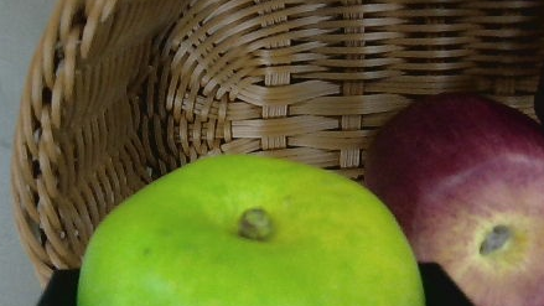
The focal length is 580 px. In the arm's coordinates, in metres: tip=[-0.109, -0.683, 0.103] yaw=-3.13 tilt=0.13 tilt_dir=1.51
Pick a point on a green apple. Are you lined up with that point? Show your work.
Green apple: at (257, 264)
Where the gripper would land: (230, 154)
Error right in the picture ≈ 0.000 m
Error up in the picture ≈ 0.027 m (as if seen from straight overhead; perspective puts the point's pixel below the landing spot)
Picture right, in the arm's axes = (cos(yaw), sin(yaw)) = (cos(-3.13), sin(-3.13)) = (-1.000, -0.012)
Picture up, in the arm's axes = (-sin(yaw), cos(yaw)) = (0.012, -1.000)
Move = error right × picture right + error up × picture up = 0.000 × (-1.000, -0.012) + 0.027 × (0.012, -1.000) = (0.000, -0.027) m
Target = tip + move = (-0.109, -0.683) + (0.000, -0.027) = (-0.109, -0.710) m
Distance to move = √(0.000² + (-0.027)²) = 0.027 m
Lined up (within 0.02 m)? 0.027 ≥ 0.02, so no
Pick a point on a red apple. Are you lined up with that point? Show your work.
Red apple: at (488, 198)
Where the gripper would land: (230, 154)
Error right in the picture ≈ 0.081 m
Error up in the picture ≈ 0.008 m (as if seen from straight overhead; perspective puts the point's pixel below the landing spot)
Picture right, in the arm's axes = (cos(yaw), sin(yaw)) = (cos(-3.13), sin(-3.13)) = (-1.000, -0.012)
Picture up, in the arm's axes = (-sin(yaw), cos(yaw)) = (0.012, -1.000)
Move = error right × picture right + error up × picture up = 0.081 × (-1.000, -0.012) + 0.008 × (0.012, -1.000) = (-0.081, -0.009) m
Target = tip + move = (-0.109, -0.683) + (-0.081, -0.009) = (-0.190, -0.692) m
Distance to move = √((-0.081)² + (-0.009)²) = 0.081 m
Lined up (within 0.02 m)? 0.081 ≥ 0.02, so no
